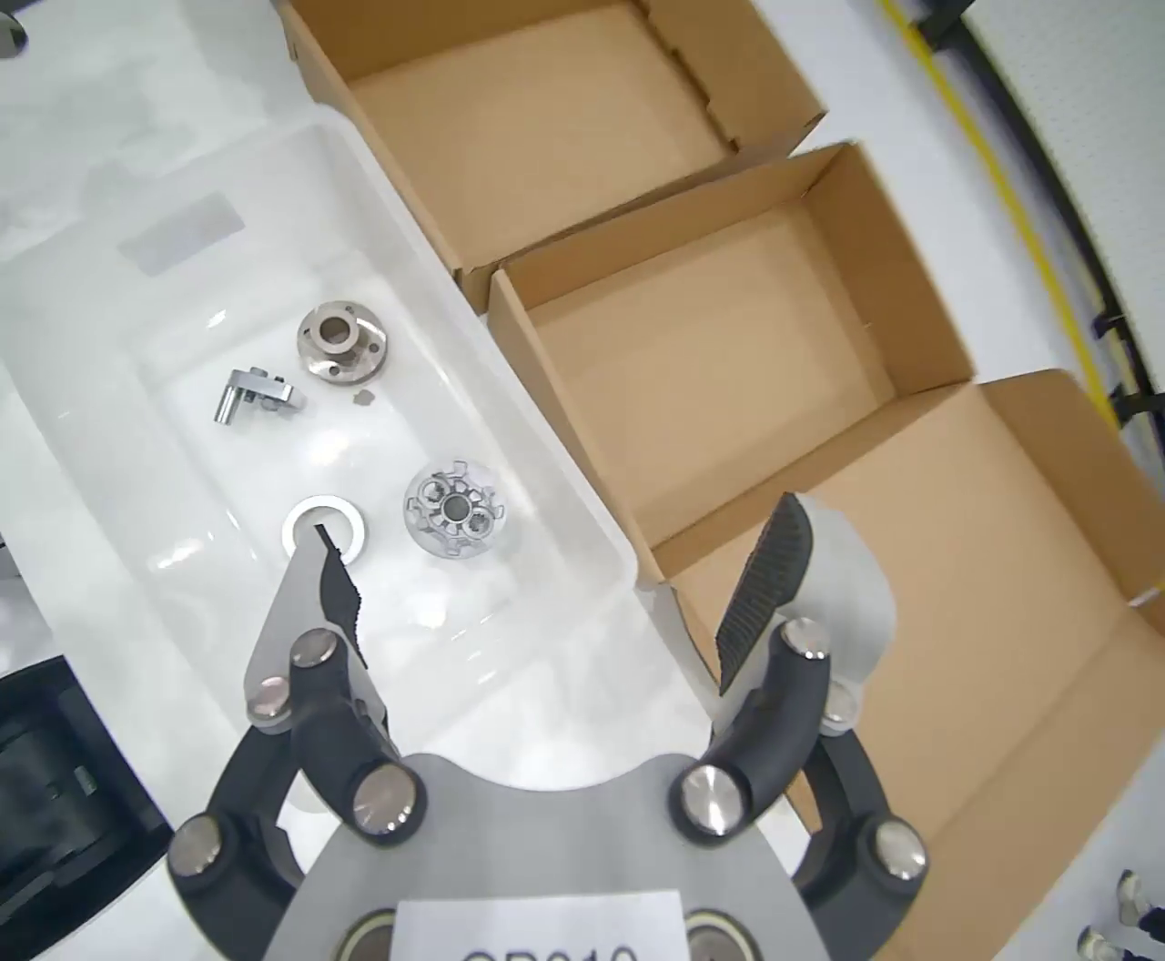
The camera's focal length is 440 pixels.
Prompt: How wide does the silver flange near <341, 341> measure, in cm? No need to be exact.
Response: Just about 6 centimeters.

Prompt: How far off is the silver flange near <341, 341> from whoever took this picture, in cm? No need to be exact.
Response: The depth is 29 centimeters.

